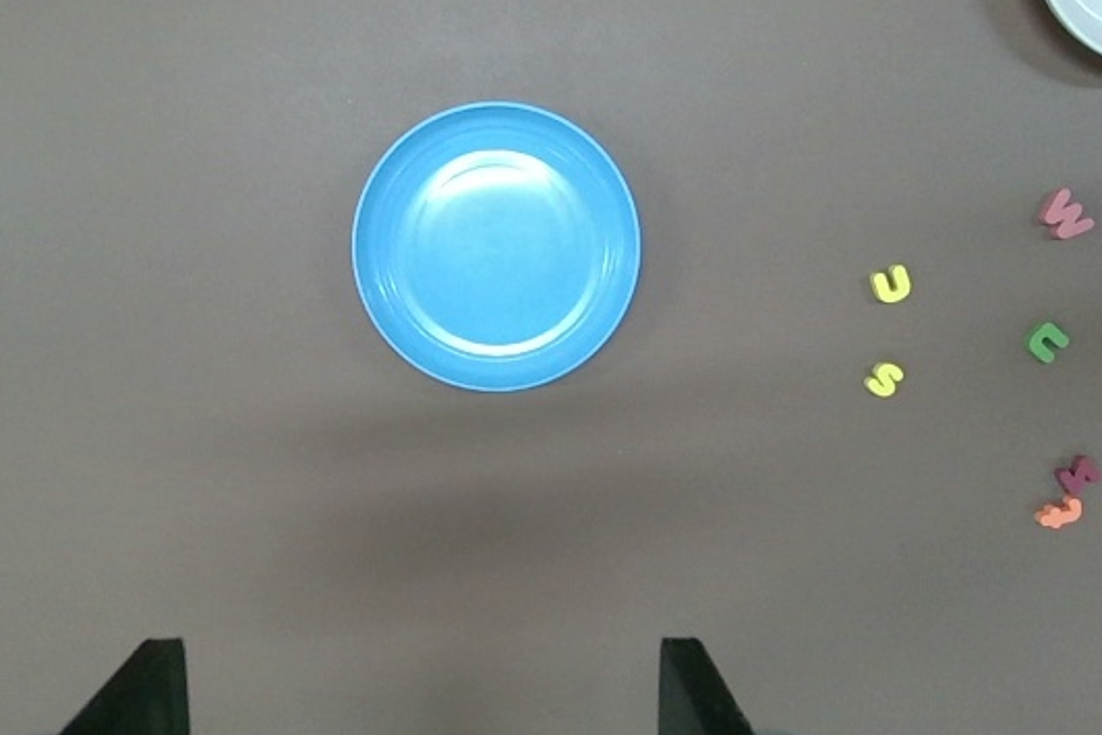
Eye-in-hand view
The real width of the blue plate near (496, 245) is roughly 7.7 inches.
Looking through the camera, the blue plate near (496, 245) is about 22.4 inches away.
